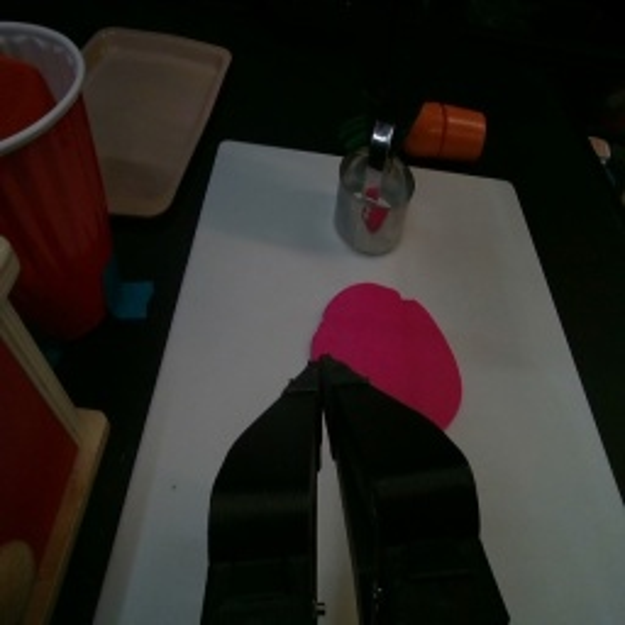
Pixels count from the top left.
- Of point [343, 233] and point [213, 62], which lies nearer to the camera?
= point [343, 233]
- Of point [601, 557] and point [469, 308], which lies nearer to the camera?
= point [601, 557]
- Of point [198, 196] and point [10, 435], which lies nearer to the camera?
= point [10, 435]
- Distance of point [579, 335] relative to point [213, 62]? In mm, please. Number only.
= 382
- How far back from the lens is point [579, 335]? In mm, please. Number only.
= 268
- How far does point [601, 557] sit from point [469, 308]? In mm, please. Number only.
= 129
